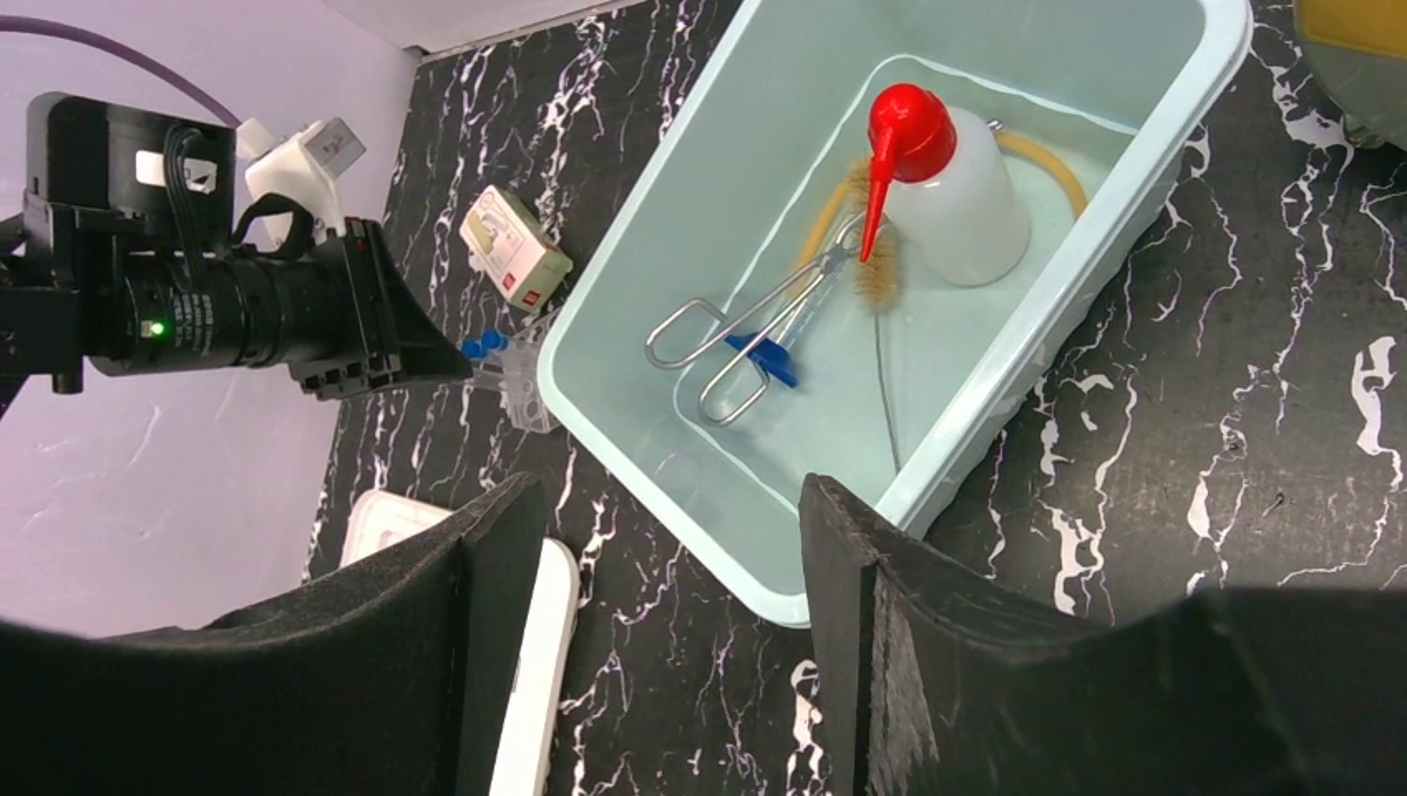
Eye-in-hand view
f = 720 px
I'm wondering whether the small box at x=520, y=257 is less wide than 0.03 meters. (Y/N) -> N
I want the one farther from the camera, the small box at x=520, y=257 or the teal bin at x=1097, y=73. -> small box
